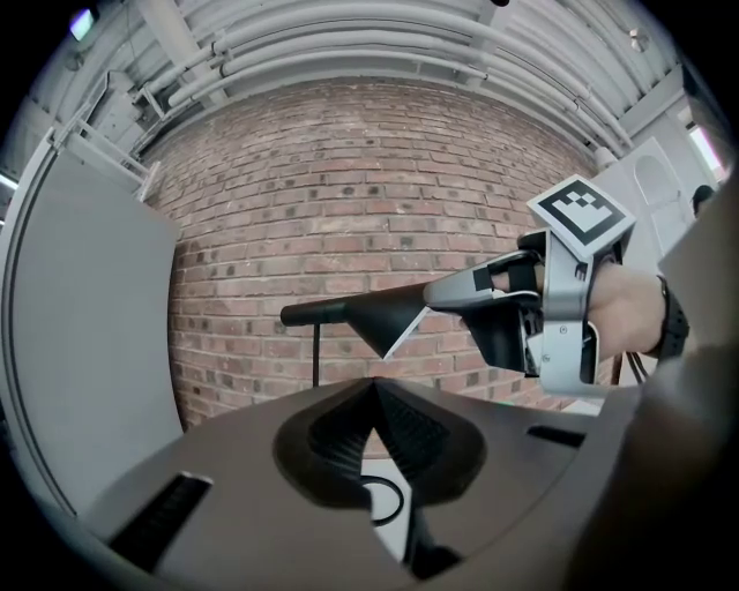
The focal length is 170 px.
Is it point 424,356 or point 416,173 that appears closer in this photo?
point 424,356

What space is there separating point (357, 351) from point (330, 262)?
250mm

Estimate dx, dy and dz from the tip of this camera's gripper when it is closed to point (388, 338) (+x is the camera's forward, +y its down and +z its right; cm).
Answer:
(9.9, 0.0, 1.4)

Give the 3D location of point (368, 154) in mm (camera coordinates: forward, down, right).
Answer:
(510, -495, -5)

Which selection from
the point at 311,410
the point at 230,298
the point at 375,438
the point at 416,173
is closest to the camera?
the point at 311,410

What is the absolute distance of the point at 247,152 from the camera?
1.659ft

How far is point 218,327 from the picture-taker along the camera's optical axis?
17.16 inches

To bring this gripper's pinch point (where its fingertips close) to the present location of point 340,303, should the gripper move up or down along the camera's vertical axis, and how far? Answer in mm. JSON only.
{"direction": "up", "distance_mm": 41}

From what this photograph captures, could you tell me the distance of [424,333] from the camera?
452 mm

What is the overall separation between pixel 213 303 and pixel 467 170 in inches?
38.99

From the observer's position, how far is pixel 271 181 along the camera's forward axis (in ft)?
1.61

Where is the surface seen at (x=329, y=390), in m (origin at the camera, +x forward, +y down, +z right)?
(0.082, 0.049, -0.021)

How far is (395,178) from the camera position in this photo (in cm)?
50.1

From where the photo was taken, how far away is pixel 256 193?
0.49m

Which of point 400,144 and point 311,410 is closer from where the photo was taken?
point 311,410

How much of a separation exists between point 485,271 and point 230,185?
0.82 m

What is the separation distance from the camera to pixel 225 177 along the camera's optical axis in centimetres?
49.2

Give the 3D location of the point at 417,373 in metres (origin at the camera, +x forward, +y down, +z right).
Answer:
(0.439, 0.210, 0.126)

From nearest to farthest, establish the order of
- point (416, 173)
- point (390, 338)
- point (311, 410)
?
point (311, 410)
point (390, 338)
point (416, 173)

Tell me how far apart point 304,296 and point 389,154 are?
1.838ft

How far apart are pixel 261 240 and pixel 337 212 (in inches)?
9.76

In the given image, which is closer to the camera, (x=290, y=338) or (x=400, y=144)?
(x=290, y=338)

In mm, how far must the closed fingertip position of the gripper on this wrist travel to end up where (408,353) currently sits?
362

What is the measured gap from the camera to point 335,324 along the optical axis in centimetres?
44.9

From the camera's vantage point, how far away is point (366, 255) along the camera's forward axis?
47.1 centimetres

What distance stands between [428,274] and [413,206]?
0.716 feet

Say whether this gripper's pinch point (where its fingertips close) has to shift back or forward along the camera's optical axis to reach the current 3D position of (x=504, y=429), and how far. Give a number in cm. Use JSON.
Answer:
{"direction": "back", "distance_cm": 6.8}
